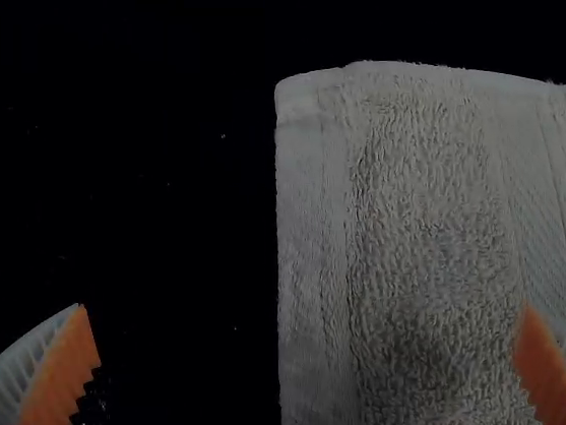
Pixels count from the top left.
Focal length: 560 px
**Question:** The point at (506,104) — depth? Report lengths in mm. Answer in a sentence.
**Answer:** The camera is 156 millimetres from the point at (506,104).

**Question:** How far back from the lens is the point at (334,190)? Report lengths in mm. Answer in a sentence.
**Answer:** It's 146 millimetres away.

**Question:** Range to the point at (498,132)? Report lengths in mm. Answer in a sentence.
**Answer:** The camera is 153 millimetres from the point at (498,132).

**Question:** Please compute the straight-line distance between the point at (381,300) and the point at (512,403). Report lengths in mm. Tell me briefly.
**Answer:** About 45 millimetres, straight-line.

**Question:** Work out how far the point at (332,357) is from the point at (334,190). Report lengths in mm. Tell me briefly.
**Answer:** Estimated: 43 millimetres.

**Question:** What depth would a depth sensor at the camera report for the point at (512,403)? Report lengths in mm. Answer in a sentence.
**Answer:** It's 126 millimetres away.

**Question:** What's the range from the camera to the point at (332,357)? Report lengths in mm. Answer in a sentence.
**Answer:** It's roughly 131 millimetres from the lens.

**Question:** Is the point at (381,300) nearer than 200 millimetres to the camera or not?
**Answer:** yes

